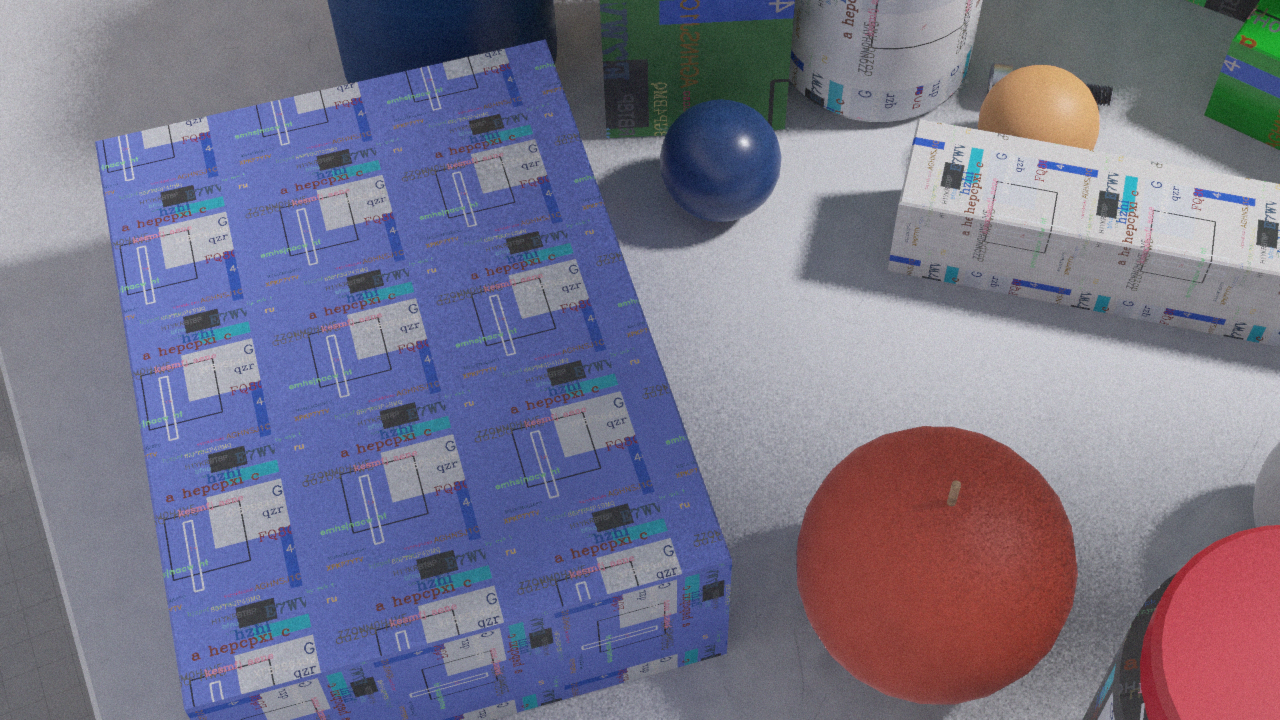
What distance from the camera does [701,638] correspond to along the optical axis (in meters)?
0.528

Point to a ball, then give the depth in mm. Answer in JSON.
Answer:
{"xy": [1042, 107], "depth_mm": 610}

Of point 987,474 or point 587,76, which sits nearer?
point 987,474

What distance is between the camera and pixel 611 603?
0.490 metres

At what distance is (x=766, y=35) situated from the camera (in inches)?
24.27

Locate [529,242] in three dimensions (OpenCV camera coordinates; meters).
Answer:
(-0.035, -0.037, 0.551)

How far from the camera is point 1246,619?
15.52 inches

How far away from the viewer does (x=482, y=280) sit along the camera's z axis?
1.782 ft

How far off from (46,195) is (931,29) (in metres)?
0.329

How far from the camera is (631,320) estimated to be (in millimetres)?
534

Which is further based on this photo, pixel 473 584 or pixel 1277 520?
pixel 1277 520

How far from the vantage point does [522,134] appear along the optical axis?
575mm

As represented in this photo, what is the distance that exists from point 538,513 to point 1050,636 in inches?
5.88

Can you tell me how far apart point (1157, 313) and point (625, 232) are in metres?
0.189

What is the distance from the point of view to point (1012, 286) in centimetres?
61.2

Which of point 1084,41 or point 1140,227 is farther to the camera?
point 1084,41

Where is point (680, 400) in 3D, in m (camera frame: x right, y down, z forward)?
(0.014, 0.014, 0.595)

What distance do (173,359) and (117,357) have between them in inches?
3.54
